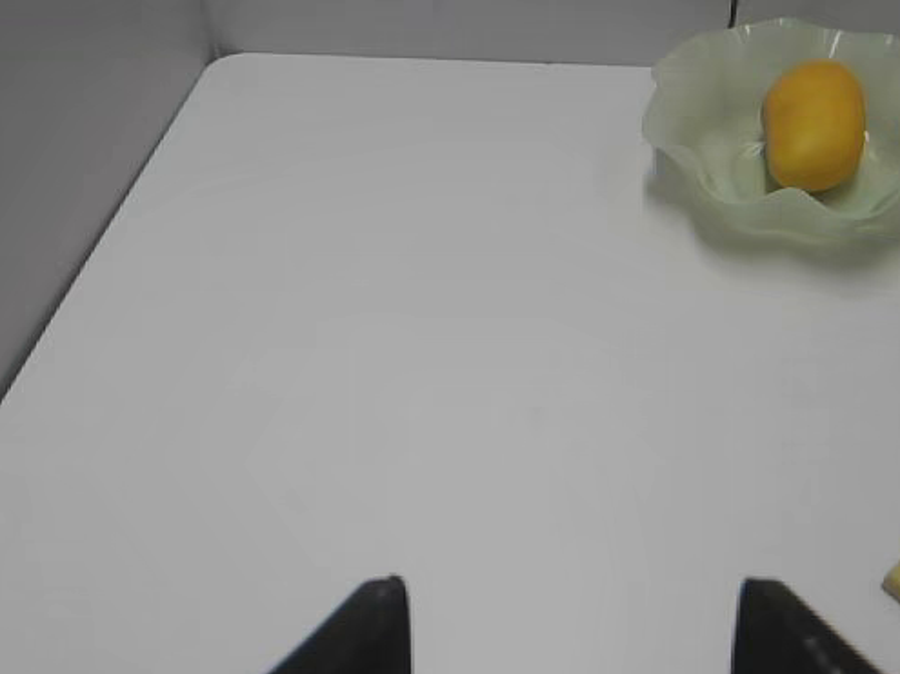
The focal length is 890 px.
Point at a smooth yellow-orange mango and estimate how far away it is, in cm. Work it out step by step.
Location: (813, 109)
Endpoints: (764, 126), (864, 126)
Size in pixels = 864 − 764 = 100 px
True size ≈ 6.0 cm
Depth = focal length × true size ÷ size in pixels = 890 × 6.0 ÷ 100 = 53.4 cm
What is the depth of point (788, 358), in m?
0.484
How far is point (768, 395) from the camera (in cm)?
46.6
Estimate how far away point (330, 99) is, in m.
0.656
